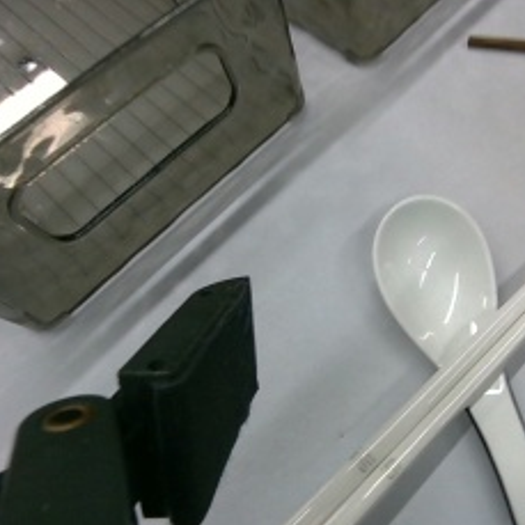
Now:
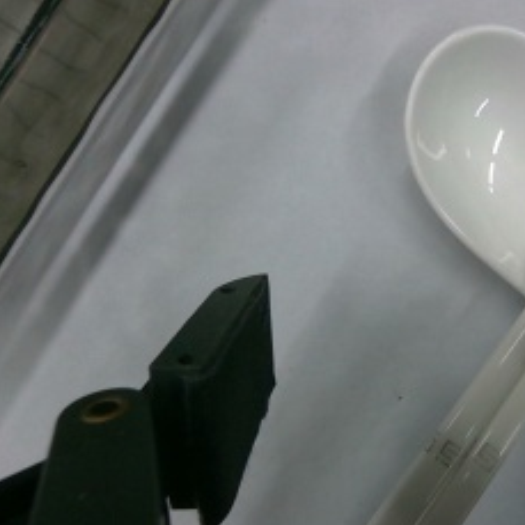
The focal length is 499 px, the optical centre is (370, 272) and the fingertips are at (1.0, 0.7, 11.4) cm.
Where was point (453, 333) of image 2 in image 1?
[387, 393]
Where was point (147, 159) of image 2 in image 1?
[206, 246]
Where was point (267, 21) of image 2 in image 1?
[304, 177]
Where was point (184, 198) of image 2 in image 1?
[224, 274]
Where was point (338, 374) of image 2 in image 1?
[301, 411]
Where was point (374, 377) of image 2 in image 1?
[326, 416]
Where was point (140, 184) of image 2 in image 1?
[197, 261]
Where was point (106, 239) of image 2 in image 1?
[164, 292]
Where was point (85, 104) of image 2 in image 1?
[178, 206]
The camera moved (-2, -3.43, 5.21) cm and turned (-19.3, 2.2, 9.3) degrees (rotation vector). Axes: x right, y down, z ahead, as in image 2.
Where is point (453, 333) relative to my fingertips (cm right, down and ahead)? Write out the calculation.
In image 1: (387, 393)
Lens distortion: small
Without the rotation = (387, 393) rotated by (19.3, -2.2, -9.3) degrees = (373, 220)
Shift in y = 220 - 333 = -113 px
Pixels from centre = 220 - 272 = -52 px
Depth = (focal length * move down - pixels from centre * move ahead) / shift = (499 * (-3.43) - (-52) * 5.21) / (-113) = (-1711.57 - (-270.92)) / (-113) = -1440.65 / (-113) = 12.7 cm
Right of the camera = (x - centre x) * depth / focal length = (453 - 370) * 12.7 / 499 = 2.1 cm
Down from the camera = (y - centre y) * depth / focal length = (333 - 272) * 12.7 / 499 = 1.6 cm
Offset = (right, down, depth) - fingertips = (2.1, 1.6, 12.7) - (1.0, 0.7, 11.4) = (1.1, 0.9, 1.3) cm
Would the fingertips close on that exact spot? maybe
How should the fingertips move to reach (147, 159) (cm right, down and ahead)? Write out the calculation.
In image 1: (206, 246)
Lens distortion: small
Without the rotation = (206, 246) rotated by (19.3, -2.2, -9.3) degrees = (155, 99)
Shift in y = 99 - 159 = -60 px
Pixels from centre = 99 - 272 = -173 px
Depth = (focal length * move down - pixels from centre * move ahead) / shift = (499 * (-3.43) - (-173) * 5.21) / (-60) = (-1711.57 - (-901.33)) / (-60) = -810.24 / (-60) = 13.5 cm
Right of the camera = (x - centre x) * depth / focal length = (147 - 370) * 13.5 / 499 = -6.0 cm
Down from the camera = (y - centre y) * depth / focal length = (159 - 272) * 13.5 / 499 = -3.1 cm
Offset = (right, down, depth) - fingertips = (-6.0, -3.1, 13.5) - (1.0, 0.7, 11.4) = (-7.0, -3.8, 2.1) cm
Would the fingertips close on that exact spot? no
